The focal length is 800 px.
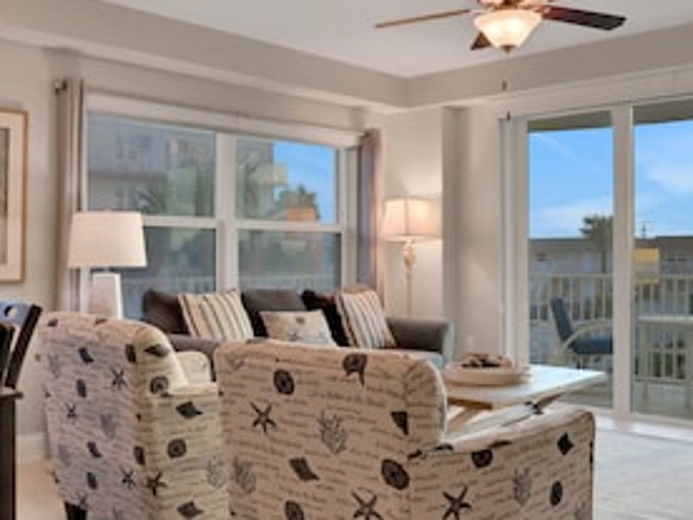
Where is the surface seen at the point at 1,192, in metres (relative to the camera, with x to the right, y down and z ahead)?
(-1.91, -0.37, 4.32)

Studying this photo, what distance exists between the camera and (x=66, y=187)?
4.52m

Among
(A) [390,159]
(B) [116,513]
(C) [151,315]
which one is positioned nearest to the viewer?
(B) [116,513]

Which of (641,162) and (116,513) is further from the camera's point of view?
(641,162)

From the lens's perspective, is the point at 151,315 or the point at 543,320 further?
the point at 543,320

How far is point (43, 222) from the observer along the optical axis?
4523 mm

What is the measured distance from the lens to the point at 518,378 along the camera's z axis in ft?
12.4

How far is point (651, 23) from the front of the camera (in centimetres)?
516

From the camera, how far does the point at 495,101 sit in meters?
6.32

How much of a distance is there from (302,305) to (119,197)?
4.58 ft

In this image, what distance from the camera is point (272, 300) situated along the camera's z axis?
5211 millimetres

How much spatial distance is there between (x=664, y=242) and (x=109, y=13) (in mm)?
3946

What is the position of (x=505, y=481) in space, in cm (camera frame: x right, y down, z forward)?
(40, 57, 206)

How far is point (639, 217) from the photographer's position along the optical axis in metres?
5.81

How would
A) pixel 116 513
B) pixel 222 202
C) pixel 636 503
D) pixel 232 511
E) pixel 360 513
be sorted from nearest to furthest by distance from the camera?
pixel 360 513 < pixel 232 511 < pixel 116 513 < pixel 636 503 < pixel 222 202

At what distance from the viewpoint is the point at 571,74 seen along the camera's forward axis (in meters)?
5.65

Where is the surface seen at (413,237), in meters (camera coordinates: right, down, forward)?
(0.49, -0.17, 6.18)

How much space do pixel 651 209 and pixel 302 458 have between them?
438cm

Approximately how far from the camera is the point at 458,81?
6.25 metres

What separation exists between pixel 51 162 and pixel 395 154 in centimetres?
307

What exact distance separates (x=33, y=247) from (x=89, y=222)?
468 mm

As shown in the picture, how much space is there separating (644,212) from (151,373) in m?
4.16

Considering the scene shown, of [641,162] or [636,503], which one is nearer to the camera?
[636,503]
